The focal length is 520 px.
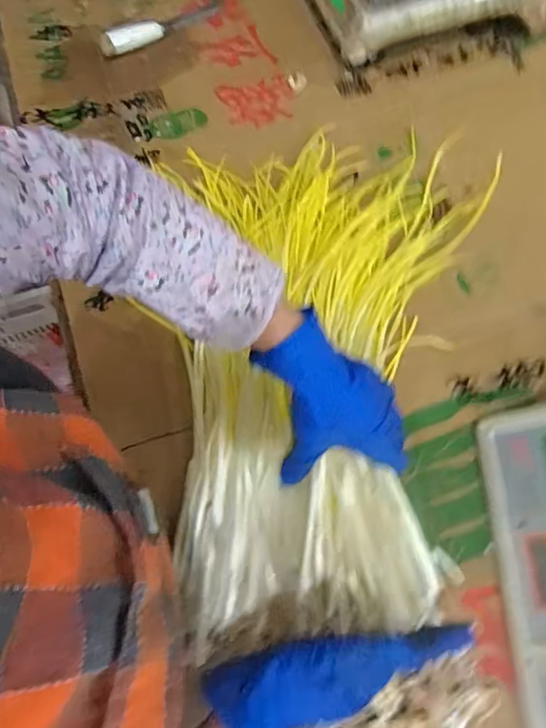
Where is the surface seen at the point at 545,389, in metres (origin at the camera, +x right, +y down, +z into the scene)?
(0.284, 0.027, 0.542)

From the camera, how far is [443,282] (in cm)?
58.3

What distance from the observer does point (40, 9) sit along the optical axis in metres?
0.742

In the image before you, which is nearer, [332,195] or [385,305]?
[385,305]

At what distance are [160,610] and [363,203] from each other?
1.565 ft

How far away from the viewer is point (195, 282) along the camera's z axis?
363mm

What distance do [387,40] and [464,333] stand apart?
401 millimetres

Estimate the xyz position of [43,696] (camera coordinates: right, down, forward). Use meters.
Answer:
(-0.090, 0.131, 0.205)

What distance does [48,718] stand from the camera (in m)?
0.209

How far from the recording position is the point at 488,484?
47.9cm

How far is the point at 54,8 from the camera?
743 millimetres

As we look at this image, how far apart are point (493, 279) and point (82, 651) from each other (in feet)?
1.766

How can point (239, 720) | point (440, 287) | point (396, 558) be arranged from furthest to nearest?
1. point (440, 287)
2. point (396, 558)
3. point (239, 720)

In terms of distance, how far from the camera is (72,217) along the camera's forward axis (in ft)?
1.027

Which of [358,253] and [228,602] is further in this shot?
[358,253]

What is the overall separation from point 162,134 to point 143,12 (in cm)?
21.9

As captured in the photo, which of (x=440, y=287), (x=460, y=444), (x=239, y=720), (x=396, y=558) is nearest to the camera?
(x=239, y=720)

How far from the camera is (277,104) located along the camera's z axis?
27.35 inches

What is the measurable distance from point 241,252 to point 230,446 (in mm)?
199

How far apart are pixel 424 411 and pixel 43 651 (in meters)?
0.416

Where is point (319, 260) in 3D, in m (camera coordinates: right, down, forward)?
(0.049, -0.109, 0.548)

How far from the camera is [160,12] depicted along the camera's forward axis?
0.741m
